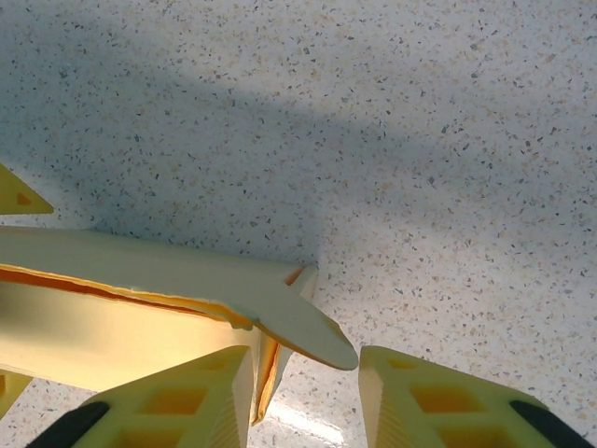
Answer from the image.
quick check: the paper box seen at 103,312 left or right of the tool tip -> Left for the paper box seen at 103,312.
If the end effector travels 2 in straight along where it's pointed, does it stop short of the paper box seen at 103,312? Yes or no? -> no
